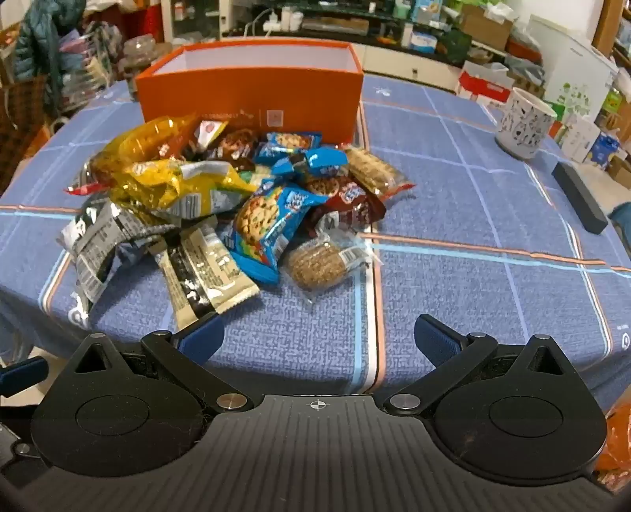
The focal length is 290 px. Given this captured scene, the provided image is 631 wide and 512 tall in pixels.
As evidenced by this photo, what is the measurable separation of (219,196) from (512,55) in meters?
1.902

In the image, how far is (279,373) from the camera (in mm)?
194

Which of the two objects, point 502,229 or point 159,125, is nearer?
point 159,125

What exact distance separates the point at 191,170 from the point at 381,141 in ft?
0.895

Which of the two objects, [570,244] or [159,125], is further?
[570,244]

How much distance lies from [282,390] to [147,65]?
1.899ft

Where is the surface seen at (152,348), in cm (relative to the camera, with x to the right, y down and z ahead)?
(-5.0, 3.0, 7.2)

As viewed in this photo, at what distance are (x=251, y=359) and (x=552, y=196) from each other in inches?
19.25

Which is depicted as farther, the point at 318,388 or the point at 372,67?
the point at 372,67

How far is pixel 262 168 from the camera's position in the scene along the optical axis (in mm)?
294

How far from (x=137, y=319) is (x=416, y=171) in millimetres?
344

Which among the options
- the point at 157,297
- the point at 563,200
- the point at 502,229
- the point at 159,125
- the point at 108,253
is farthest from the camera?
the point at 563,200

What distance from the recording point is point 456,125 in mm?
459

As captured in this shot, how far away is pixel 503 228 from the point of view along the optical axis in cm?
30.2

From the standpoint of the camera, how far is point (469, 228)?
29.6 centimetres

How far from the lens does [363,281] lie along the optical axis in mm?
242

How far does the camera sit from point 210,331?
10.4 cm

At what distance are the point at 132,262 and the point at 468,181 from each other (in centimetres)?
39.3

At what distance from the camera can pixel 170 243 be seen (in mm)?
227

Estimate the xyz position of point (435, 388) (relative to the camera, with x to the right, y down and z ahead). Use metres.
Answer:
(0.027, 0.034, 0.060)

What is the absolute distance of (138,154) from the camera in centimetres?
23.3

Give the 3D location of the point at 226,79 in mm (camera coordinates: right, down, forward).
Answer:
(-112, -193, 286)

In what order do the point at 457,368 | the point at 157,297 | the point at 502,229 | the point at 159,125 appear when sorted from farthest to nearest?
the point at 502,229 > the point at 159,125 > the point at 157,297 > the point at 457,368
